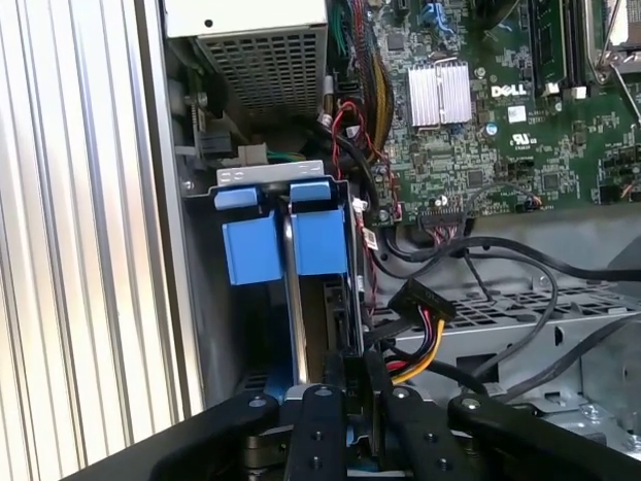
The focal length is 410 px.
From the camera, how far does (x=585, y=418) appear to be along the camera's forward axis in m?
0.212

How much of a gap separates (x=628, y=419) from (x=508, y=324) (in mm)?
69

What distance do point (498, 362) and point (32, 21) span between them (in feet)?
1.360

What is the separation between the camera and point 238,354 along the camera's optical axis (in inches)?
9.54

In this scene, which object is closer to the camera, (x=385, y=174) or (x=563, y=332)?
(x=563, y=332)

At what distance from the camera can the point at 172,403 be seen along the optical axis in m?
0.331

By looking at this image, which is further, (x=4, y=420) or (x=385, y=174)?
(x=4, y=420)

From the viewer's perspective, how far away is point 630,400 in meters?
0.193

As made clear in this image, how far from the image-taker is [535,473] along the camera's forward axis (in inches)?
3.35

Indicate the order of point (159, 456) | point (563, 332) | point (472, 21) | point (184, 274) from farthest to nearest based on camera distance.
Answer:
point (472, 21), point (563, 332), point (184, 274), point (159, 456)

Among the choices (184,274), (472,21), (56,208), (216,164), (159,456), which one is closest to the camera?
(159,456)

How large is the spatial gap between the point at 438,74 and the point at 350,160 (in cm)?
10.9

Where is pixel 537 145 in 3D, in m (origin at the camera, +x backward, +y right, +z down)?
(-0.307, 0.165, -0.072)

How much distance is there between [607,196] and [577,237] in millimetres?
38

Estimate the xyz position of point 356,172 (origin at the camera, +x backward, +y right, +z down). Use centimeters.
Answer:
(-26.1, 2.3, -4.3)

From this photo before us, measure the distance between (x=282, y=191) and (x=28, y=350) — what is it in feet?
0.947

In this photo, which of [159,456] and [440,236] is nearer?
[159,456]

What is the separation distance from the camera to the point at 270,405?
0.345 feet

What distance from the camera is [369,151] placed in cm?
25.4

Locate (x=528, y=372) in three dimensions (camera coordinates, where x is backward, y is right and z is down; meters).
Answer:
(-0.232, 0.120, 0.077)

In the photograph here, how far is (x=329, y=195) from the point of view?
0.542 feet

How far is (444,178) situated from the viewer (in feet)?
1.006

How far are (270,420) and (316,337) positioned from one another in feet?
0.251
